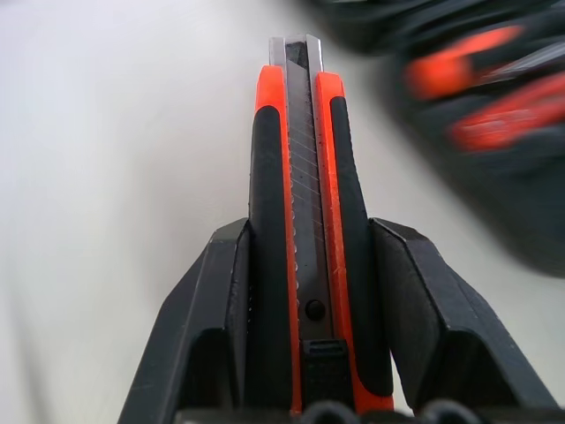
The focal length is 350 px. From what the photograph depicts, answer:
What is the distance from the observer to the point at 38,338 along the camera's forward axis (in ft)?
0.46

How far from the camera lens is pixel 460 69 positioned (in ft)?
0.54

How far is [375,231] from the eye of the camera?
0.09 meters

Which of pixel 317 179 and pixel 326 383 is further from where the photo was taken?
pixel 317 179

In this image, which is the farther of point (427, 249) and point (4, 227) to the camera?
point (4, 227)

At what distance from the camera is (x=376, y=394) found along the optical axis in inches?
2.79

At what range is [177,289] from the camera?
6.6cm

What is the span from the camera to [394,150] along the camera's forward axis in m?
0.17

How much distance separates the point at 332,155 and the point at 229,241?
0.04m

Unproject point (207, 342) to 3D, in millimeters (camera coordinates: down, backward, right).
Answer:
(21, -57, -12)

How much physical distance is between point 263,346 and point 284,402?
11 mm

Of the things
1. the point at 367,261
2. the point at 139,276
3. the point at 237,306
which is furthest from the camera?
the point at 139,276

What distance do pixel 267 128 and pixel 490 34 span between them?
0.460 ft

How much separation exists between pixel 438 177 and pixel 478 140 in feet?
0.08

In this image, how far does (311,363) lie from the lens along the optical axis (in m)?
0.07

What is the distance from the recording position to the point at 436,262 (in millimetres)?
66

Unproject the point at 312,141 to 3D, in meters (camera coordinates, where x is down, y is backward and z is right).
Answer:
(-0.022, -0.108, 0.009)

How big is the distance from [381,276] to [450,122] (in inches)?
4.38

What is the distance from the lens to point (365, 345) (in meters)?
0.07

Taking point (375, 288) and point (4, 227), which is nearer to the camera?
point (375, 288)

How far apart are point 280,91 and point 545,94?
0.13 metres

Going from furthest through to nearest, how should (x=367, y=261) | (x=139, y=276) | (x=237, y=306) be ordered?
(x=139, y=276)
(x=367, y=261)
(x=237, y=306)

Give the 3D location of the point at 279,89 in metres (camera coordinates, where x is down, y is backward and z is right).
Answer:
(-0.040, -0.113, -0.001)
